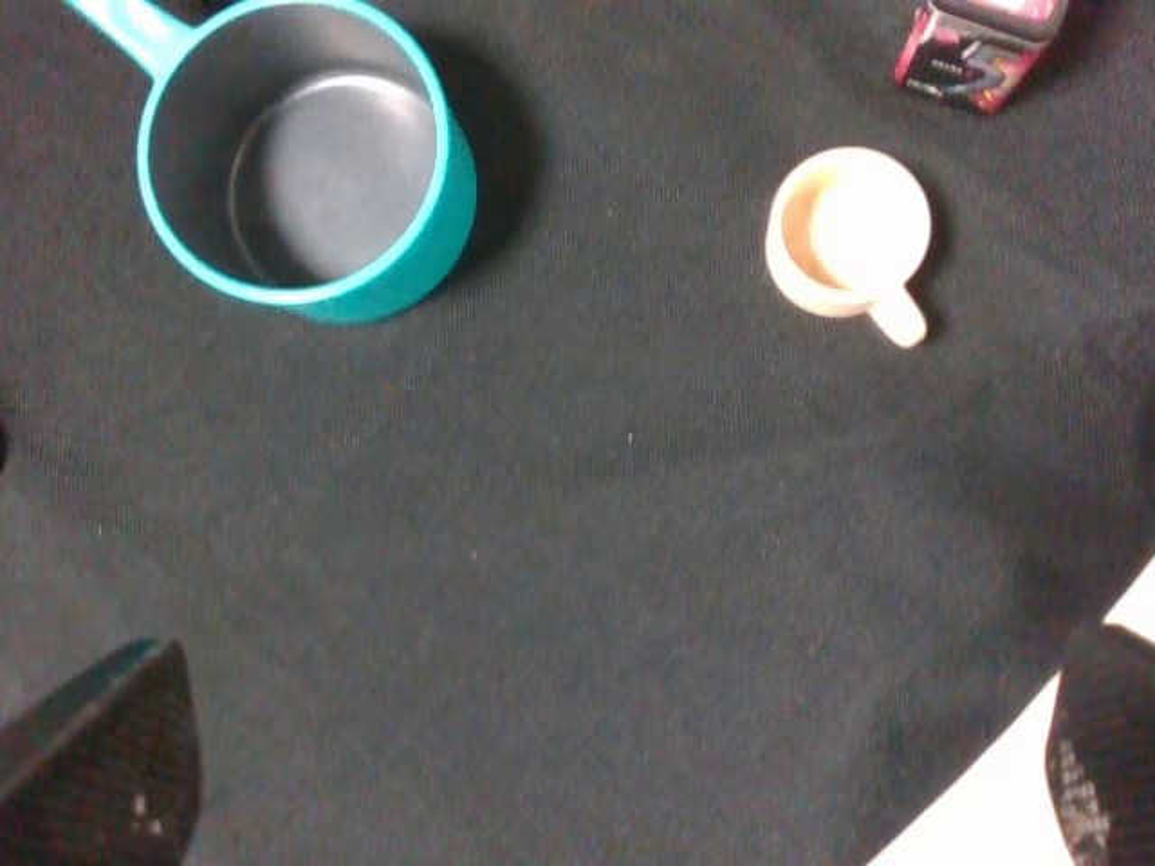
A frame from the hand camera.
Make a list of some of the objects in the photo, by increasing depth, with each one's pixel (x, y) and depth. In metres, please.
- small beige cup: [849, 230]; 0.419 m
- teal mug: [304, 157]; 0.443 m

